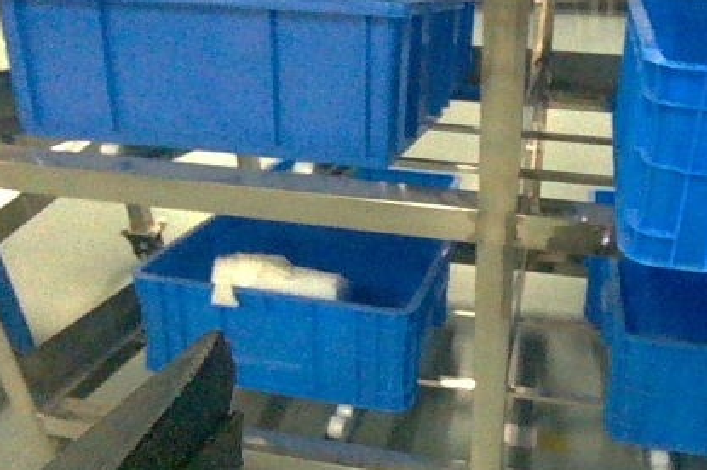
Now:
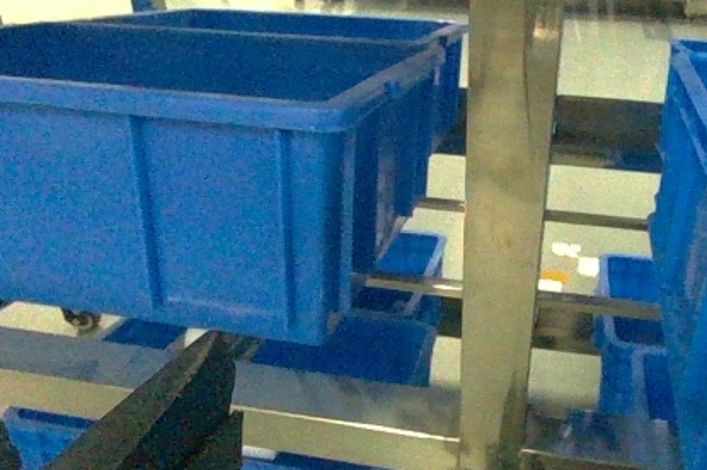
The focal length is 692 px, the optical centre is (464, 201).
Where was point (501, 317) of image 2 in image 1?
[504, 117]
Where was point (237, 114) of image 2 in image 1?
[339, 7]
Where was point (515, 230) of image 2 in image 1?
[511, 58]
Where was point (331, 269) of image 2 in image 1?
[392, 120]
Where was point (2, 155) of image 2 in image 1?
[179, 42]
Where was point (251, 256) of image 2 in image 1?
[342, 106]
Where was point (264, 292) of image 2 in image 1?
[350, 130]
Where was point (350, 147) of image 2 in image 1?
[406, 35]
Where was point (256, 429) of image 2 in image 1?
[346, 213]
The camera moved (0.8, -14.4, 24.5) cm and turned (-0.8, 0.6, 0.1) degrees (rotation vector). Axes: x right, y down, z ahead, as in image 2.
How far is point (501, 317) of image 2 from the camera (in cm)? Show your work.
Same point in image 1: (504, 117)
Lens distortion: small
Without the rotation = (504, 117) rotated by (0.8, -0.6, -0.1) degrees = (497, 107)
Parallax in y = 107 - 317 = -210 px
Pixels from centre = 107 - 201 = -94 px
Depth = (focal length * move down - pixels from centre * move ahead) / parallax = (692 * (-14.4) - (-94) * 24.5) / (-210) = (-9964.8 - (-2303)) / (-210) = -7661.8 / (-210) = 36.5 cm
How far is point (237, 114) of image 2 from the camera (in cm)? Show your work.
Same point in image 1: (339, 7)
Lens distortion: small
Without the rotation = (339, 7) rotated by (0.8, -0.6, -0.1) degrees = (331, -4)
Parallax in y = -4 - 114 = -118 px
Pixels from centre = -4 - 201 = -205 px
Depth = (focal length * move down - pixels from centre * move ahead) / parallax = (692 * (-14.4) - (-205) * 24.5) / (-118) = (-9964.8 - (-5022.5)) / (-118) = -4942.3 / (-118) = 41.9 cm
